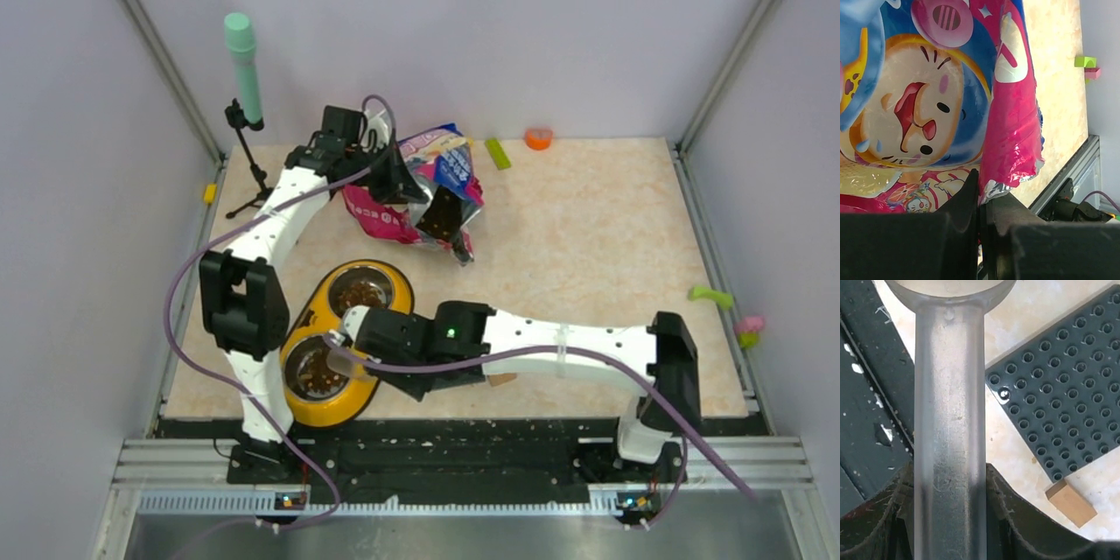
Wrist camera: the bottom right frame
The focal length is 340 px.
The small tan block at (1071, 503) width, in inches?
It's about 1.1in across.
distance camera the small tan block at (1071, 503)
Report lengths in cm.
The camera is 33.2cm from the small tan block at (1071, 503).
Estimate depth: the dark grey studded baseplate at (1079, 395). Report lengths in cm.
It's 29.3cm away.
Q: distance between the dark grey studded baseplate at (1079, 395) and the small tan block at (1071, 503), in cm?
About 11.0cm apart.
